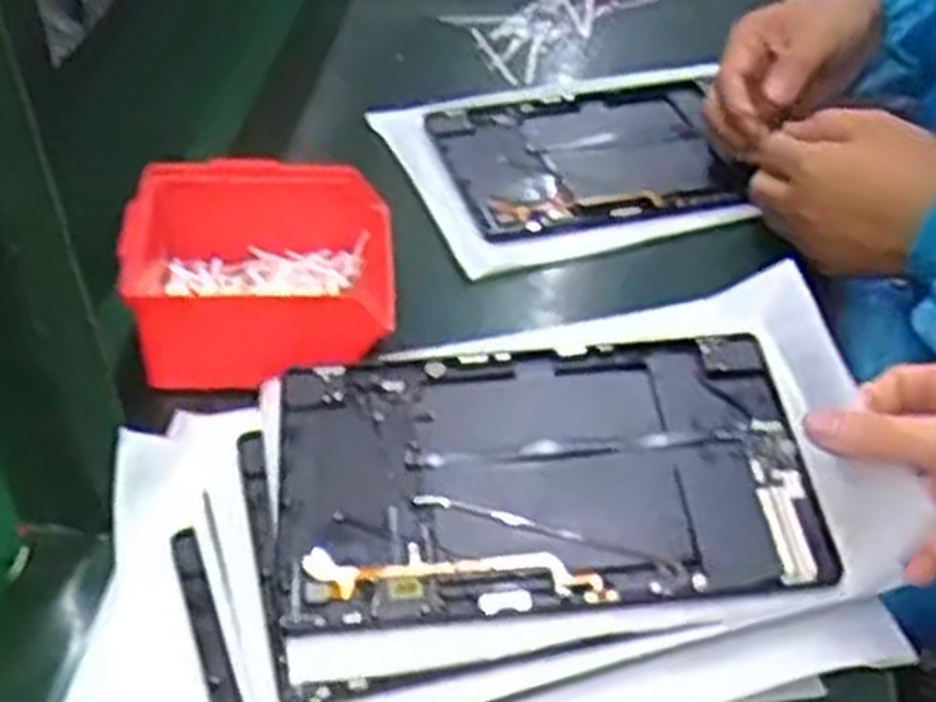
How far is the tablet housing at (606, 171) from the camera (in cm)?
80.8
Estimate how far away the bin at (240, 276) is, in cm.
64.8
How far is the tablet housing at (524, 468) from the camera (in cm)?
54.7
